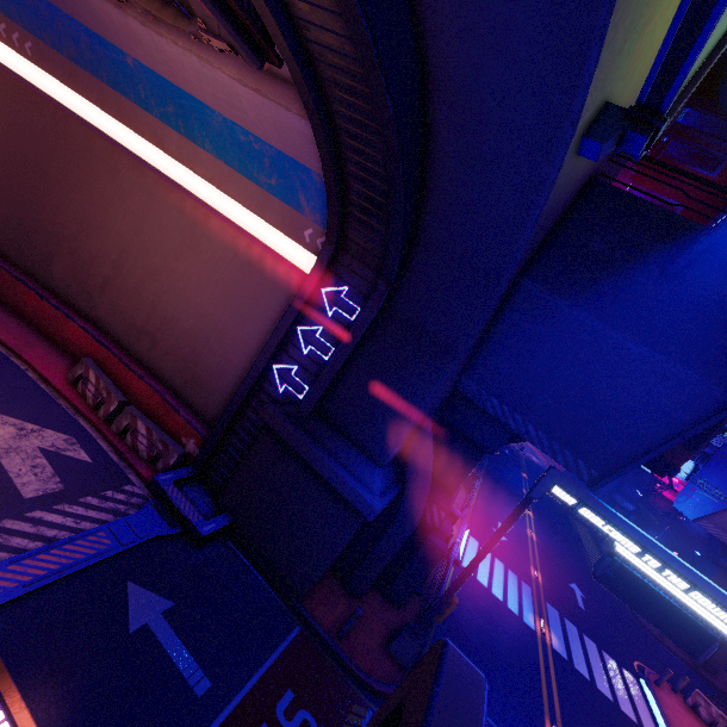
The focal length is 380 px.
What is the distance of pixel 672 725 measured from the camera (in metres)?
17.2

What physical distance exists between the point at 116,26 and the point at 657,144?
66328mm

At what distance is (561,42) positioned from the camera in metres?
4.21

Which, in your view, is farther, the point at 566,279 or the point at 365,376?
the point at 365,376

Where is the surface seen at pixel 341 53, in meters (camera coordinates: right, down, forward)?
(-0.35, -4.96, 6.01)

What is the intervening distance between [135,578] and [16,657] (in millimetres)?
2442

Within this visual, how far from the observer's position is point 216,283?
13426mm

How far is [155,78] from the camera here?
11763 millimetres

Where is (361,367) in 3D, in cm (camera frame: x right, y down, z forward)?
(-6, 11, 1099)

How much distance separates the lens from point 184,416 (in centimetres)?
1321

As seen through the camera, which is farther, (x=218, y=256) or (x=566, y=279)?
(x=218, y=256)

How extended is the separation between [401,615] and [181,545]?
7581 millimetres

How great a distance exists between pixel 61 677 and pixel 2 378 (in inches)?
365

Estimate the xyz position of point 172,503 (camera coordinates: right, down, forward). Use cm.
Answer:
(-554, 404, 1102)

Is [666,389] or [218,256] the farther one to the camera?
[218,256]

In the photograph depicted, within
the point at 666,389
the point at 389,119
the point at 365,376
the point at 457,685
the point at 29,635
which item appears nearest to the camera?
the point at 457,685

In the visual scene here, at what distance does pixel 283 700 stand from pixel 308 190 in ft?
42.4

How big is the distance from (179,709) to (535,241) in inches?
463

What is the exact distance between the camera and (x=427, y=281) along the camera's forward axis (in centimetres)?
985

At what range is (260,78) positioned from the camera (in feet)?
30.2

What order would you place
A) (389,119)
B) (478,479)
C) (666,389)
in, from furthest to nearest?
(478,479) → (666,389) → (389,119)

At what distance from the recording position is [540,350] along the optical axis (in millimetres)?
10034

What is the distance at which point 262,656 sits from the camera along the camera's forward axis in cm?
926
